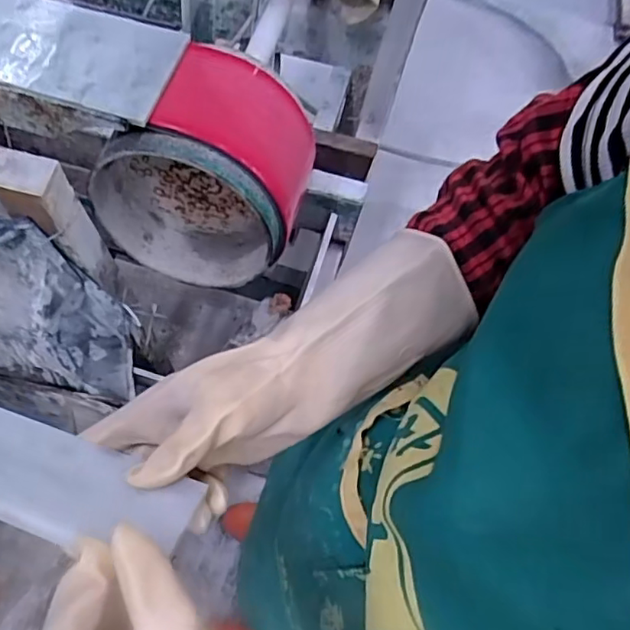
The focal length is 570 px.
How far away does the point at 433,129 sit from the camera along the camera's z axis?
67.33 inches

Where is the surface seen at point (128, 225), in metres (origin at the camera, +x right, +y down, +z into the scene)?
(-0.288, -0.130, 0.842)

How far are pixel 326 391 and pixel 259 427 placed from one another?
0.155ft

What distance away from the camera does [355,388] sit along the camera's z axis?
0.361 m

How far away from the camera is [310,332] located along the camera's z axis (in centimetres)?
34.8

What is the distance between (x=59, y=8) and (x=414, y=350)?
63.5 centimetres

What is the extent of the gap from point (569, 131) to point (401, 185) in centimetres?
135.6

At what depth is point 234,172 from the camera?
679 millimetres

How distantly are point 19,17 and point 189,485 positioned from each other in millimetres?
663

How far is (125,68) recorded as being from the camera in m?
0.679

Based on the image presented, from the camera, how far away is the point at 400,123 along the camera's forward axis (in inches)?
65.55

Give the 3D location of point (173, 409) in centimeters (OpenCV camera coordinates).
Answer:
(-9.0, 6.0, 33.5)

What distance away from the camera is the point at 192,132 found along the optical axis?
0.660m

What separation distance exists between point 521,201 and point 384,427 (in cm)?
15.0

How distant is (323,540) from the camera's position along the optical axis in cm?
35.3

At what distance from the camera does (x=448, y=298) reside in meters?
0.371

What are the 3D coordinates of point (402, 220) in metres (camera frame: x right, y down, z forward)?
(0.208, -0.235, 1.658)
